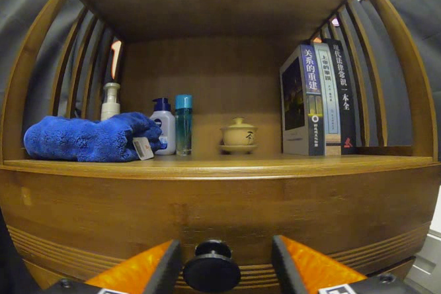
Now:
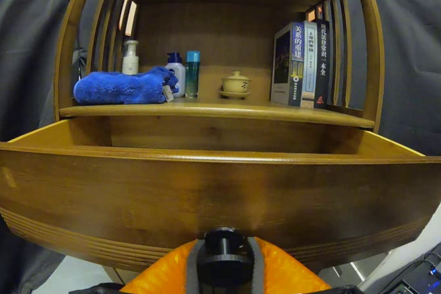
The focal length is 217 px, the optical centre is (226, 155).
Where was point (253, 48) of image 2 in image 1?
[256, 89]
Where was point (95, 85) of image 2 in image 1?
[43, 133]
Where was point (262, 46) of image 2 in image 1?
[266, 86]
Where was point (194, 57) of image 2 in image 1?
[185, 103]
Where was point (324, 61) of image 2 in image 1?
[345, 92]
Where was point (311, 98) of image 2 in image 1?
[336, 143]
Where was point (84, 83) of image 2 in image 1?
[34, 129]
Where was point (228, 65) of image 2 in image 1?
[228, 112]
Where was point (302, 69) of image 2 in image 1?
[321, 104]
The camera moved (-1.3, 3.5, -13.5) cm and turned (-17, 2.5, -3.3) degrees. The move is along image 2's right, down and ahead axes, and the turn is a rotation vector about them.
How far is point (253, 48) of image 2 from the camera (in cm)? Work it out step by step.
Same point in image 1: (256, 89)
Lens distortion: too large to triangulate
Estimated depth ≈ 60.7 cm
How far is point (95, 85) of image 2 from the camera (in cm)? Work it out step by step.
Same point in image 1: (43, 133)
Lens distortion: too large to triangulate
Estimated depth ≈ 31.1 cm
